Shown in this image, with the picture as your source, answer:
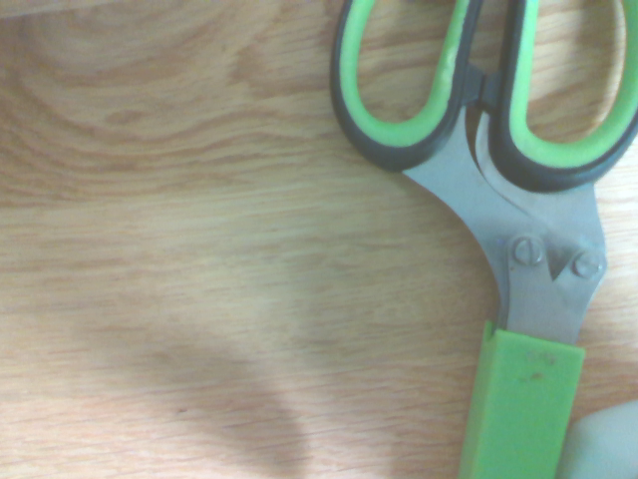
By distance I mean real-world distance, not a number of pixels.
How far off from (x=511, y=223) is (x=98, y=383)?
0.372ft

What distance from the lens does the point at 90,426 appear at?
162mm

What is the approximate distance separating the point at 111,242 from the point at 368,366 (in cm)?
7.5

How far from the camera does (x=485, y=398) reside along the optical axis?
0.463 feet

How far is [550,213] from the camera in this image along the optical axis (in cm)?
14.0

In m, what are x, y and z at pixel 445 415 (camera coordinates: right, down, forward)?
(0.033, 0.047, 0.159)

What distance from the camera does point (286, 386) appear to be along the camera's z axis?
0.525ft

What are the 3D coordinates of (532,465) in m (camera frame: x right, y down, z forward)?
(0.048, 0.053, 0.139)

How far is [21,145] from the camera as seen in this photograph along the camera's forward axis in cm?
16.0

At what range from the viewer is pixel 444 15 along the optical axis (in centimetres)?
15.6

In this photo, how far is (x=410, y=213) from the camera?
0.158 meters

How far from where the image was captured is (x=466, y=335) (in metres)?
0.158

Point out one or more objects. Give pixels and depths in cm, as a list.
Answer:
- mug (603, 450): 13.7 cm

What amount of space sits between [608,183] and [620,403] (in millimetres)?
57

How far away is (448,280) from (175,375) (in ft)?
0.249
